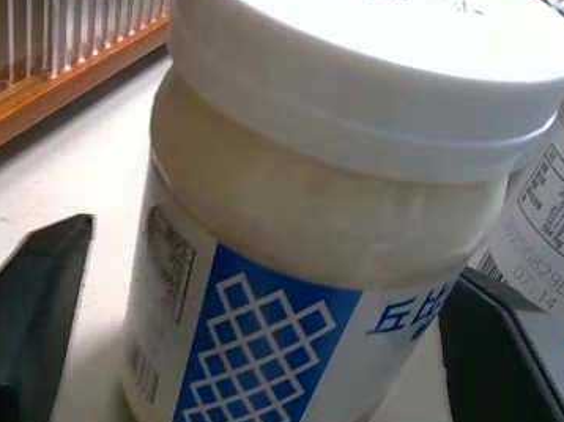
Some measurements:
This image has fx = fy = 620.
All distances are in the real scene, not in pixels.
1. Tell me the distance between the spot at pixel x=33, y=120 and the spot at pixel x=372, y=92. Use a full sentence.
The distance separating the spot at pixel x=33, y=120 and the spot at pixel x=372, y=92 is roughly 6 in.
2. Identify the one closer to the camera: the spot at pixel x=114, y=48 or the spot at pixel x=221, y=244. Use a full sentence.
Comparing the spot at pixel x=114, y=48 with the spot at pixel x=221, y=244, the nearer to the camera is the spot at pixel x=221, y=244.
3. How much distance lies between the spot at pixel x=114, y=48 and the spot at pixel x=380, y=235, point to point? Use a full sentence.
The straight-line distance between the spot at pixel x=114, y=48 and the spot at pixel x=380, y=235 is 6 in.
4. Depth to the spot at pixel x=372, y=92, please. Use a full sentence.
Along the camera's viewing axis, the spot at pixel x=372, y=92 is 3 in out.
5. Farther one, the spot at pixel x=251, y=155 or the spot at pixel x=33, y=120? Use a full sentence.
In this photo, of the spot at pixel x=251, y=155 and the spot at pixel x=33, y=120, the more distant one is the spot at pixel x=33, y=120.
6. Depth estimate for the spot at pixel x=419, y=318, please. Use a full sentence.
The distance between the lens and the spot at pixel x=419, y=318 is 4 in.
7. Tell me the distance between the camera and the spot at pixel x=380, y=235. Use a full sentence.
The spot at pixel x=380, y=235 lies at roughly 3 in from the camera.
